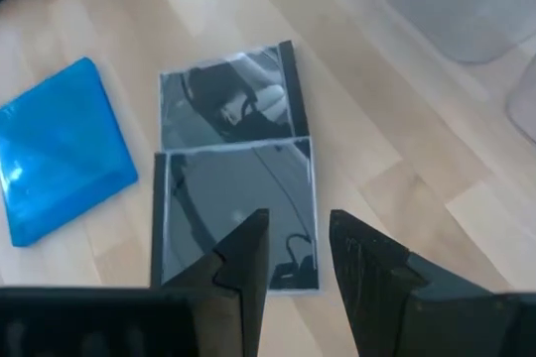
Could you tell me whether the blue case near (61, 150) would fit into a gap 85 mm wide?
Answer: nope
